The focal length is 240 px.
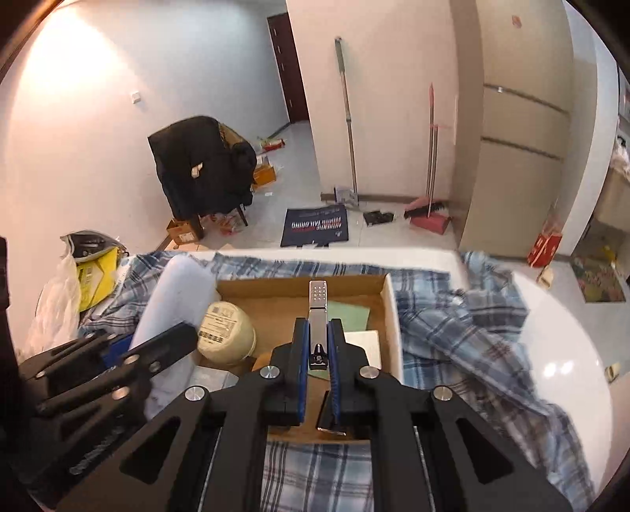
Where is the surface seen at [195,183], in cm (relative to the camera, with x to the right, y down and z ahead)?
(-71.7, -48.4, 128.8)

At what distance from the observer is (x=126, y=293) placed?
1.142 ft

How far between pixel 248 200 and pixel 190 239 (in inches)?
23.19

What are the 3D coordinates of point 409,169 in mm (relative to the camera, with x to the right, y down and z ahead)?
(632, -620, 1439)

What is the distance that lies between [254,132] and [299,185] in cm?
154.8

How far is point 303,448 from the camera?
192 millimetres

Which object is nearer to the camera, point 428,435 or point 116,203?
point 428,435

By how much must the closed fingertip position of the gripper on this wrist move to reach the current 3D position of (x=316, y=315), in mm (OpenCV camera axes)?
(0, -9, -2)

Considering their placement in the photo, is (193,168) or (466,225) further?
(193,168)

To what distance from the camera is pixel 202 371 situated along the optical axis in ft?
0.787

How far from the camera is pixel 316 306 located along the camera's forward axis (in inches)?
5.19

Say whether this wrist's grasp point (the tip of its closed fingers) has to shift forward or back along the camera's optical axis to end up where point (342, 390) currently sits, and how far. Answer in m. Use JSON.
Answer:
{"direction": "back", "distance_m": 0.055}

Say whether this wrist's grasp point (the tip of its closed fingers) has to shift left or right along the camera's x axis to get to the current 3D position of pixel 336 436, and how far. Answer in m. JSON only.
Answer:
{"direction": "right", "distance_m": 0.020}

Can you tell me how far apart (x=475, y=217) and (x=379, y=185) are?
0.733 meters

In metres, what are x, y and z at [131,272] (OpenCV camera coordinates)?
(-0.375, 0.019, 0.394)

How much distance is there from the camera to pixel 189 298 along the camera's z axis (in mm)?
136

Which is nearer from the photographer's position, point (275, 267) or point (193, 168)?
point (275, 267)

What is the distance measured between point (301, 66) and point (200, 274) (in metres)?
1.548

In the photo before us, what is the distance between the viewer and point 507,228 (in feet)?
3.326

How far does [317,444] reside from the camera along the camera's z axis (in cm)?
19.4

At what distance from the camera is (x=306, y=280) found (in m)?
0.294

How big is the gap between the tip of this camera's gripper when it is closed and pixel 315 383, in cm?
14.6

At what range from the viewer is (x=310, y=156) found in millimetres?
2560

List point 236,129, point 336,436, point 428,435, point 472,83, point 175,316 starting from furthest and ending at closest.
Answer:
1. point 236,129
2. point 472,83
3. point 336,436
4. point 175,316
5. point 428,435

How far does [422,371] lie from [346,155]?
1.525m

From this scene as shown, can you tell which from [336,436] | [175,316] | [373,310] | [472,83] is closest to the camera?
[175,316]

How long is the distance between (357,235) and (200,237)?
1198 mm
